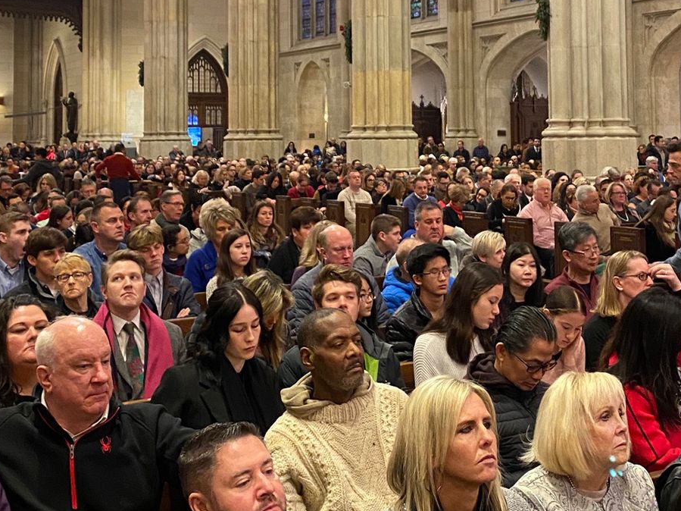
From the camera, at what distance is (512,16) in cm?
2647

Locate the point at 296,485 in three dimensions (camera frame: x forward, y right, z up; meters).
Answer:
(3.58, -0.15, -0.80)

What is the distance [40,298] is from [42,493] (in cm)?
318

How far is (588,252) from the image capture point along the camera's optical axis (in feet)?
21.8

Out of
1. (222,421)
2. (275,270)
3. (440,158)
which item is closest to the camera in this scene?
(222,421)

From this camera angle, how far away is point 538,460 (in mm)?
3344

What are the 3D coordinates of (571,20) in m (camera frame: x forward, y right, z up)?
(18.36, 4.11, 4.19)

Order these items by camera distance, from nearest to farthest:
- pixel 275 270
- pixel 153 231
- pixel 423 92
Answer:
1. pixel 153 231
2. pixel 275 270
3. pixel 423 92

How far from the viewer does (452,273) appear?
8819 mm

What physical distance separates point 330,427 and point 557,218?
783cm

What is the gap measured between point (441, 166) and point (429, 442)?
49.2ft

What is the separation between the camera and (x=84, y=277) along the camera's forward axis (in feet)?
18.9

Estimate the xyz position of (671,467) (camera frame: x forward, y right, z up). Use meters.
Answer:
(3.53, 1.13, -0.72)

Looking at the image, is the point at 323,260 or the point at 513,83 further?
the point at 513,83

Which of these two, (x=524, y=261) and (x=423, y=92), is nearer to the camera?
(x=524, y=261)

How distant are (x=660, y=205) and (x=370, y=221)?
469 cm

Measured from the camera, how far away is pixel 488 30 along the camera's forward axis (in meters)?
27.4

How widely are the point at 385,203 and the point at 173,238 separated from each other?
16.8 ft

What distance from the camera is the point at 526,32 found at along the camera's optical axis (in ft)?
85.4

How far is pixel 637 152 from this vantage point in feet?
65.5

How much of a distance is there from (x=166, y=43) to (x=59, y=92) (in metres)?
15.1

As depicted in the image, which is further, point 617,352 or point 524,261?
point 524,261

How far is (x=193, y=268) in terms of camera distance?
8.39 meters
